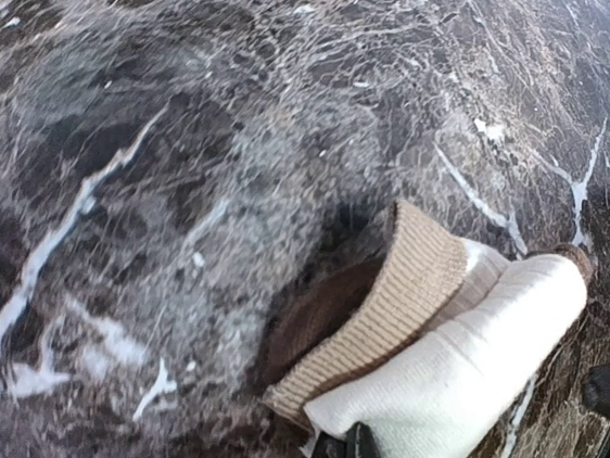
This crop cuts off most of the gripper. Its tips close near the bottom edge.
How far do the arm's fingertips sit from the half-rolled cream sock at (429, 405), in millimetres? I'd put it at 25 mm.
